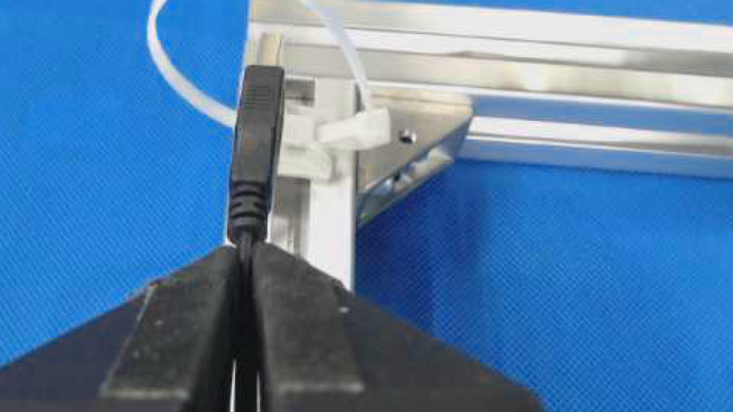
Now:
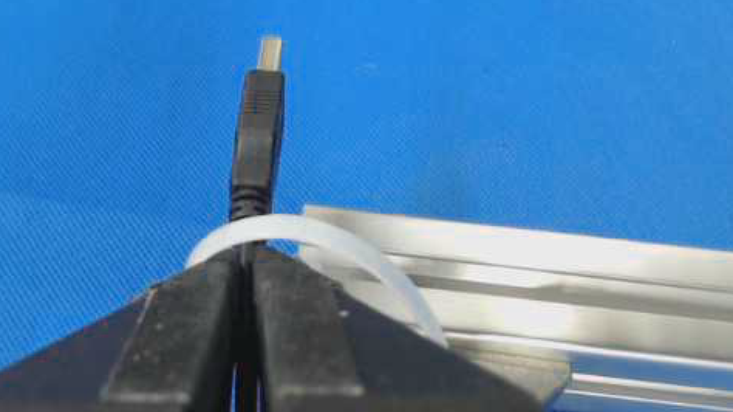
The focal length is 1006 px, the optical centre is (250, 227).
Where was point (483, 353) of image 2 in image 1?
[403, 100]
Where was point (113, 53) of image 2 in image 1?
out of view
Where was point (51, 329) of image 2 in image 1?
[56, 109]
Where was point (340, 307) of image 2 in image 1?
on the gripper
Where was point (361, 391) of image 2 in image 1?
on the gripper
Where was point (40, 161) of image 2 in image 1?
out of view
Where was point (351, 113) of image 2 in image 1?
out of view
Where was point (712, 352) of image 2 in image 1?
[585, 92]
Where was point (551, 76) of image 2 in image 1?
out of view
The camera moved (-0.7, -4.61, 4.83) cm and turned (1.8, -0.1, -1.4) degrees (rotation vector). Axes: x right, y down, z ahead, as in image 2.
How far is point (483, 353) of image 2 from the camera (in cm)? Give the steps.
In image 1: (403, 100)
Lens distortion: small
Corrected for the turn = (403, 100) rotated by (-1.8, 0.1, 1.4) degrees = (407, 136)
Disparity in y = 136 - 353 = -217 px
Pixels from centre = 136 - 227 = -91 px
Depth = (focal length * move down - pixels from centre * move ahead) / disparity = (1006 * (-4.61) - (-91) * 4.83) / (-217) = (-4637.66 - (-439.53)) / (-217) = -4198.13 / (-217) = 19.3 cm
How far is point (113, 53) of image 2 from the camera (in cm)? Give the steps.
In image 1: out of view, so can't triangulate
Estimated depth ≈ 26.0 cm
